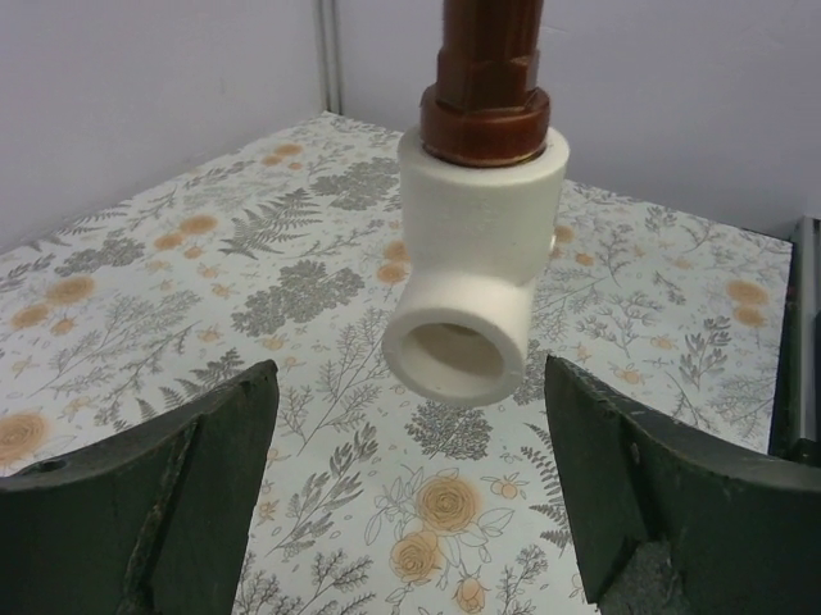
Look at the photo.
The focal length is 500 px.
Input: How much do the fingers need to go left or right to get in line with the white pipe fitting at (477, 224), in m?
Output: right by 0.014 m
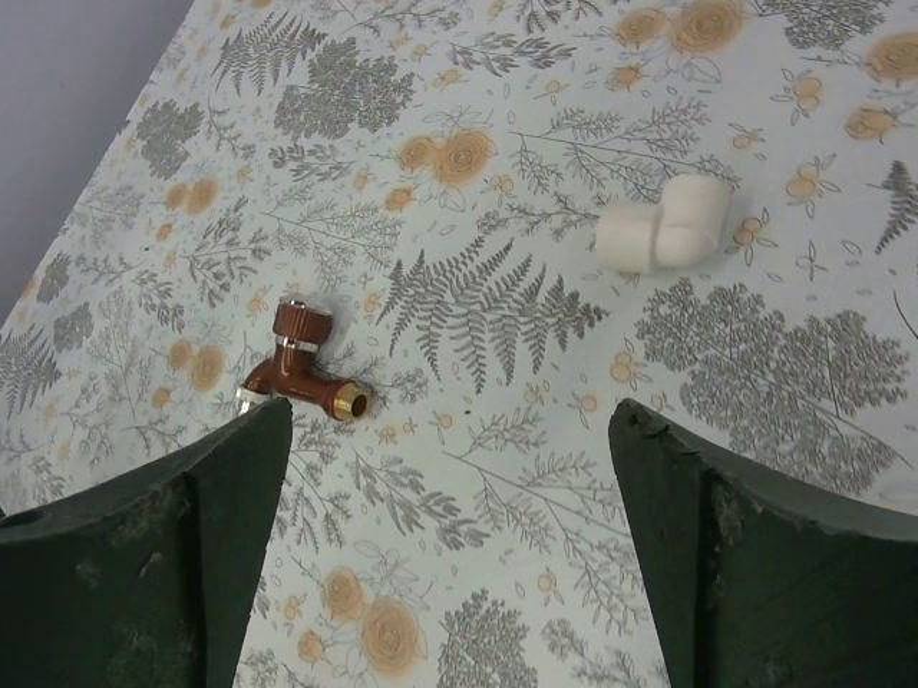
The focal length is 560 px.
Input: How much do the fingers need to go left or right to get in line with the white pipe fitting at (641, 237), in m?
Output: right by 0.097 m
